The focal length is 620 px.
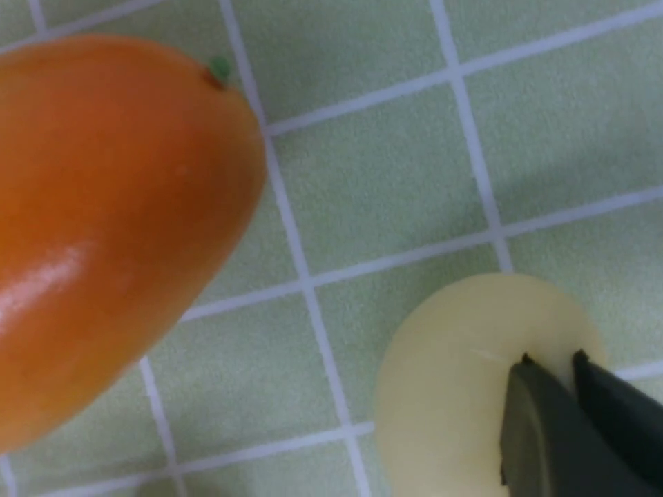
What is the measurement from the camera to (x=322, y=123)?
160mm

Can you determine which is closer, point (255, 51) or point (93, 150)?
point (93, 150)

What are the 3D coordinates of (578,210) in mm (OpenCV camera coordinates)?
(59, -9, 154)

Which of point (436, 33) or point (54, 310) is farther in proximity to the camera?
point (436, 33)

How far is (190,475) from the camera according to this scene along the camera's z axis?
17.1 cm

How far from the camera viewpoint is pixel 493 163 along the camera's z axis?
15.6cm

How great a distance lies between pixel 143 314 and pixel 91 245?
0.019 metres

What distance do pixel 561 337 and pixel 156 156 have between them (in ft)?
0.285

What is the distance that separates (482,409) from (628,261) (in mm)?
59

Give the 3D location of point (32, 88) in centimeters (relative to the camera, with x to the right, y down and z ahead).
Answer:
(-5.4, -2.9, 11.3)

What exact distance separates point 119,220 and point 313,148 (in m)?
0.060

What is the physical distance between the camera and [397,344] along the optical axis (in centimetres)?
13.2

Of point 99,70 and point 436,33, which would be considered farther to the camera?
point 436,33

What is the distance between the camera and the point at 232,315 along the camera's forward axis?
0.167 m

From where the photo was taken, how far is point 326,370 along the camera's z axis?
165 mm

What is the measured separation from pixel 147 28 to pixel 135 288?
7.8 centimetres

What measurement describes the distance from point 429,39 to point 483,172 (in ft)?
0.115

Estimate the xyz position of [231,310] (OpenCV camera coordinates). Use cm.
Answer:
(-2.7, 1.7, 16.7)

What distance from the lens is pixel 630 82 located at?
0.151 metres

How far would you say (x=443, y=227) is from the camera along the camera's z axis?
0.520 feet

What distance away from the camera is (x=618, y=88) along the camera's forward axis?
0.151 metres
